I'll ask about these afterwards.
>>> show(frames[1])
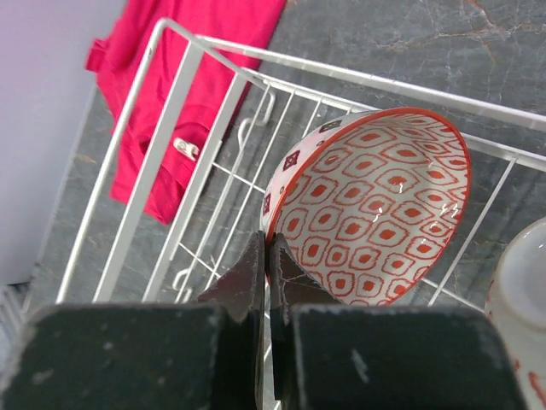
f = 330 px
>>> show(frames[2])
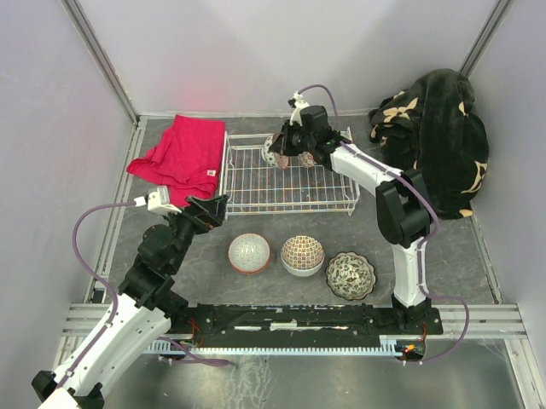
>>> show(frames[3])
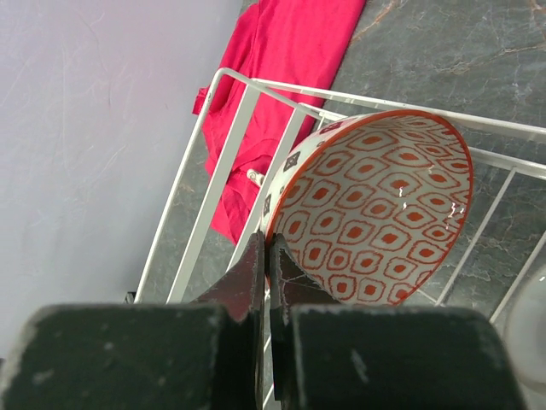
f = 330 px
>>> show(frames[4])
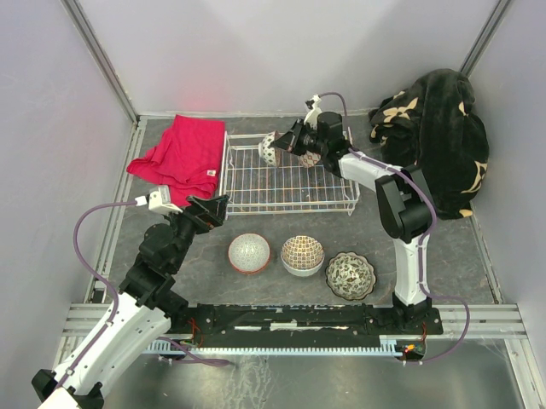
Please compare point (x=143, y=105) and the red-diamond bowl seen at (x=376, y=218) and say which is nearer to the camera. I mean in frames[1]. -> red-diamond bowl seen at (x=376, y=218)
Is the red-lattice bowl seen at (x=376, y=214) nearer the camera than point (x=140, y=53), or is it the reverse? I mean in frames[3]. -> red-lattice bowl seen at (x=376, y=214)
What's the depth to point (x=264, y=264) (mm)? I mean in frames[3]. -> 112
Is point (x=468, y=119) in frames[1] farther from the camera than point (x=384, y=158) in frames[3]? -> yes
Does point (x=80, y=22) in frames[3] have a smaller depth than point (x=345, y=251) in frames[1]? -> no
